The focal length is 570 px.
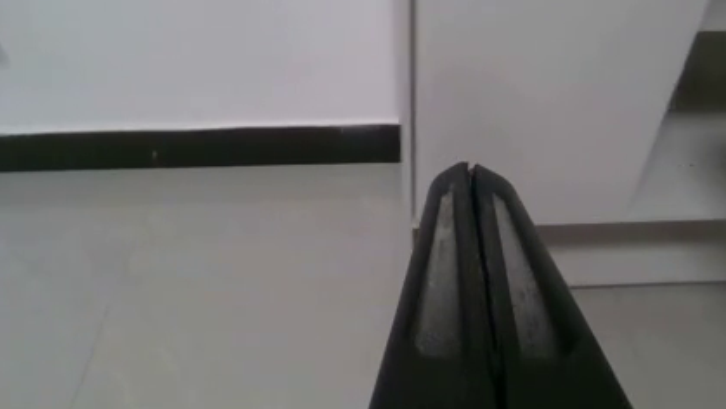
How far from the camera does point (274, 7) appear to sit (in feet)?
2.674

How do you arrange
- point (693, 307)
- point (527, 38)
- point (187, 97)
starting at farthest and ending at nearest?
point (187, 97), point (693, 307), point (527, 38)

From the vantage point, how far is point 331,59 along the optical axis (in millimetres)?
867

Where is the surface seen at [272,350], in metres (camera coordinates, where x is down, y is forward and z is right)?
(0.194, 0.761, -0.118)

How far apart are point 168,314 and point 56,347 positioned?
0.470 feet

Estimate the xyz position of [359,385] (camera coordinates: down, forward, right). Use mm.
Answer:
(229, 717, -4)

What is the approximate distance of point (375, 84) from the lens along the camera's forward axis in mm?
896

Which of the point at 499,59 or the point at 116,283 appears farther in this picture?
the point at 116,283

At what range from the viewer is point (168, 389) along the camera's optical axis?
73.3 cm

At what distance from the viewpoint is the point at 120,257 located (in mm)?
883

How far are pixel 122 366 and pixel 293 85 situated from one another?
465 mm

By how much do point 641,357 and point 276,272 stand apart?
1.726ft

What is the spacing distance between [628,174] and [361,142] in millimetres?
456

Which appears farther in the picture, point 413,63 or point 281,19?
point 281,19

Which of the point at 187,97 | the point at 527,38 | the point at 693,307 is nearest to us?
the point at 527,38

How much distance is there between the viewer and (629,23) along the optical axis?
1.646 ft

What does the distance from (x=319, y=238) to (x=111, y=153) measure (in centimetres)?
38.5

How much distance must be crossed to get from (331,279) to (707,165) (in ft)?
1.814

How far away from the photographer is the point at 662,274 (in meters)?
0.789

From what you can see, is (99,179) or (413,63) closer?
(413,63)

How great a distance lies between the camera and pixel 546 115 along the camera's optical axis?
575 mm

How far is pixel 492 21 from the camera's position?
0.503 meters

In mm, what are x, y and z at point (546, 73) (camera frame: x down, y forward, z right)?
(-128, 540, 180)
